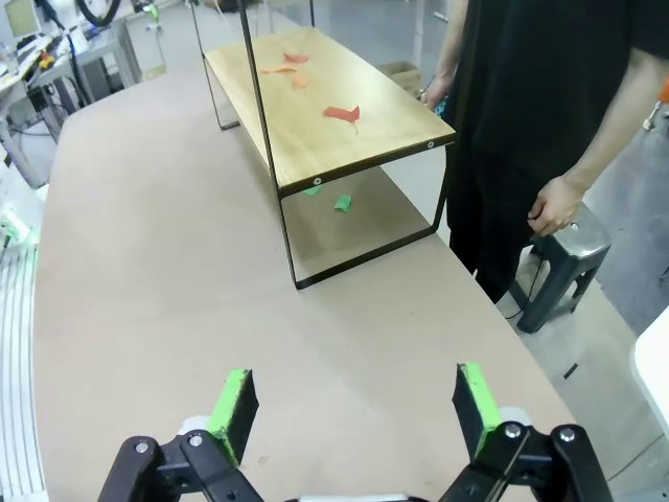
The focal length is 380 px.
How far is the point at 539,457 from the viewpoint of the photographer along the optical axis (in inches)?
3.22

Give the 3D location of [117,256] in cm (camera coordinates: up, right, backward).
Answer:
(0.7, -32.5, -50.0)

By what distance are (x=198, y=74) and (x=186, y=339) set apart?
731 millimetres

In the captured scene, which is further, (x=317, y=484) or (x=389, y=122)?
(x=389, y=122)

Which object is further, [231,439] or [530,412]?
[530,412]

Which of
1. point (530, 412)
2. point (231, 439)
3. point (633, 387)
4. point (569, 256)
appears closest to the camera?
point (231, 439)

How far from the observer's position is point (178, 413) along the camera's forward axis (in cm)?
36.5

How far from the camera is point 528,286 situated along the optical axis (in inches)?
48.49

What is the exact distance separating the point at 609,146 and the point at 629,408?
45.83 inches

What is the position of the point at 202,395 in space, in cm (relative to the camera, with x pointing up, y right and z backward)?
(-14.8, -14.6, -37.9)

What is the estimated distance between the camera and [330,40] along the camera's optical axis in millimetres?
543

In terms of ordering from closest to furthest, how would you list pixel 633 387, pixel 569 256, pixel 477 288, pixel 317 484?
pixel 317 484
pixel 477 288
pixel 569 256
pixel 633 387

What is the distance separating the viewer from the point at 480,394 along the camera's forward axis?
0.364ft

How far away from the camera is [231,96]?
17.24 inches

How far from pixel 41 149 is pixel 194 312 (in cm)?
223.6

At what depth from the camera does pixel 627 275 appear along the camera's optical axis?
141.7cm

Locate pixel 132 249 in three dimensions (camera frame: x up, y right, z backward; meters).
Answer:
(0.017, -0.302, -0.507)

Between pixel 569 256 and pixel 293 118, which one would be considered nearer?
pixel 293 118

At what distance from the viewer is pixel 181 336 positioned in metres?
0.422

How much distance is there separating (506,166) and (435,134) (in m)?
0.340

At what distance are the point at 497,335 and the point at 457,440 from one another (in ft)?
0.444

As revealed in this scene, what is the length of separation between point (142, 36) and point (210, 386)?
4032 millimetres

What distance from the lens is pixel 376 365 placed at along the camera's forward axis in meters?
0.396
